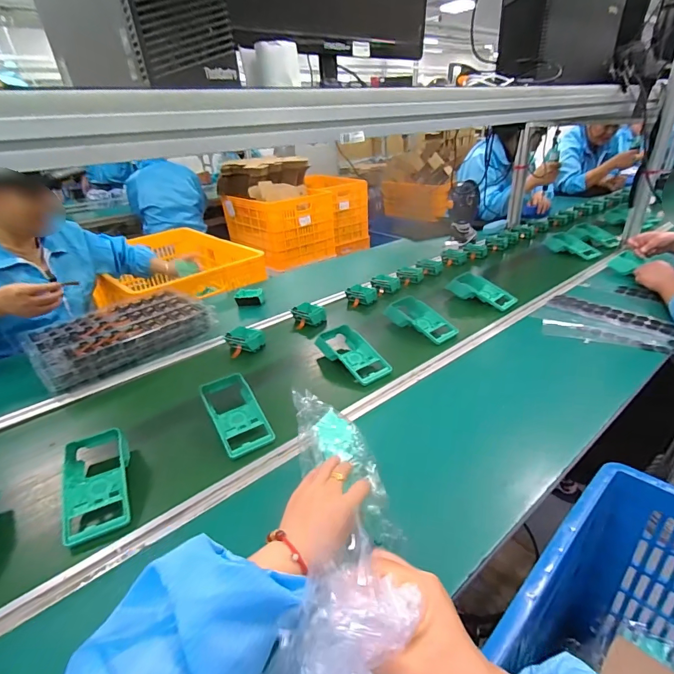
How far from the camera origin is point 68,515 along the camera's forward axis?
1.764 ft

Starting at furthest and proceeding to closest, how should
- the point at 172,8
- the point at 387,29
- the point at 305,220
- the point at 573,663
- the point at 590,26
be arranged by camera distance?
the point at 305,220, the point at 590,26, the point at 387,29, the point at 172,8, the point at 573,663

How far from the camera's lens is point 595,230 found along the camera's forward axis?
150.9cm

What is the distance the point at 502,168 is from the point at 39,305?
185.9 centimetres

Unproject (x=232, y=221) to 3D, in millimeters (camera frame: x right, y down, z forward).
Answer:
(-710, -785, 2767)

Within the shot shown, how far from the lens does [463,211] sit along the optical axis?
5.113 ft

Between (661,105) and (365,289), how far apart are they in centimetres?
110.9

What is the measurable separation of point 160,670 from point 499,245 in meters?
1.592

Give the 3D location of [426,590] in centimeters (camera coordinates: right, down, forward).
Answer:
(6.1, 17.2, 25.4)

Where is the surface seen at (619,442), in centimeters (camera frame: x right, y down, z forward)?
(90.4, 33.8, 118.9)

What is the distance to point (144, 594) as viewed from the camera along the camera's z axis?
327 mm

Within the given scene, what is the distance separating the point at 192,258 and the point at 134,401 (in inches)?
25.12

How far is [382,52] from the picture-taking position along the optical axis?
80.3 centimetres

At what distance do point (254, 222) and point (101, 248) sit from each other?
1278 millimetres

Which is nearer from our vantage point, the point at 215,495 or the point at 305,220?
the point at 215,495

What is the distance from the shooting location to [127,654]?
267mm

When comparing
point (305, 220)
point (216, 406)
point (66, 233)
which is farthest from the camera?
point (305, 220)

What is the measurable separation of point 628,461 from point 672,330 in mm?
531

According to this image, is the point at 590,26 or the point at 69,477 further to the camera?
the point at 590,26

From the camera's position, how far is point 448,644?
241 mm

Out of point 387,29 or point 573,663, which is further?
point 387,29

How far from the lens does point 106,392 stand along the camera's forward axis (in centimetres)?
86.9

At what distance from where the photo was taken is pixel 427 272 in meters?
1.308
